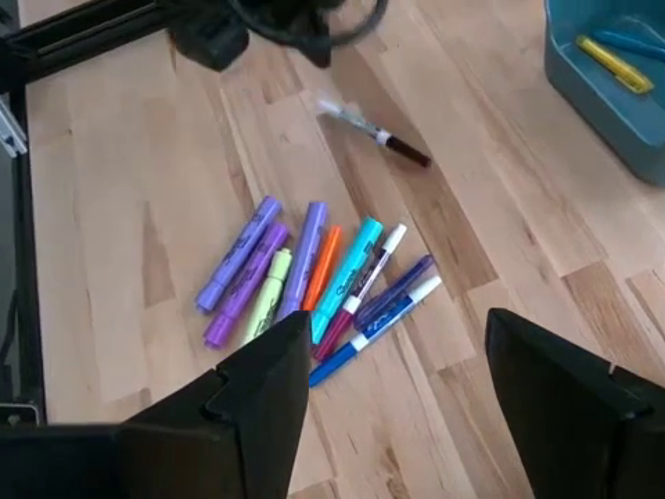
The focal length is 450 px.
Which is the more faraway one, point [477, 114] or point [406, 366]? Answer in a sentence. It would be point [477, 114].
distance from camera to point [197, 27]? Tell me briefly. Maybe 30.0cm.
Determine the distance from point [406, 366] to point [345, 298]. Tell me briefly. Somewhere around 7.5cm.
Need depth of point [78, 79] from the camera. Tell me briefly. 56.9cm from the camera.
Depth estimate for point [345, 298], please. Tell me briefly. 38.1cm or so.
Depth difference? point [184, 348] vs. point [168, 399]. Tell me briefly. Just about 33.4cm.
